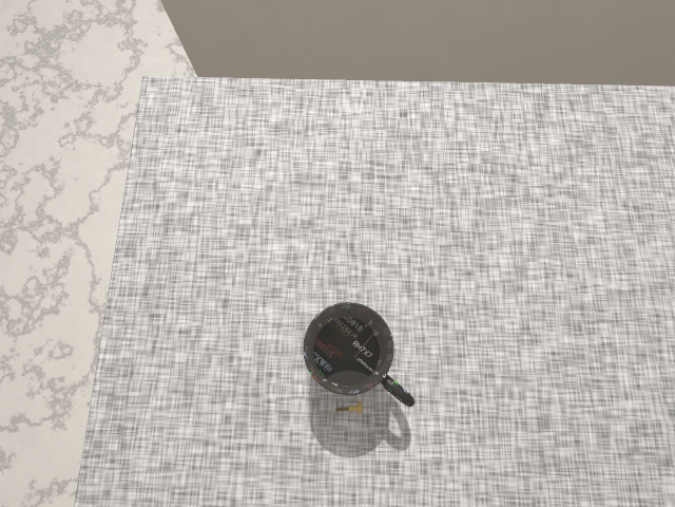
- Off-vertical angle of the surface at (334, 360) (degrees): 90
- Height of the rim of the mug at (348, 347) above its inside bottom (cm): 8.6
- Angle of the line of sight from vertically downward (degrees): 15
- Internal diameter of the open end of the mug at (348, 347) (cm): 7.7
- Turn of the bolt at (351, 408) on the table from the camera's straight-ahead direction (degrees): 87
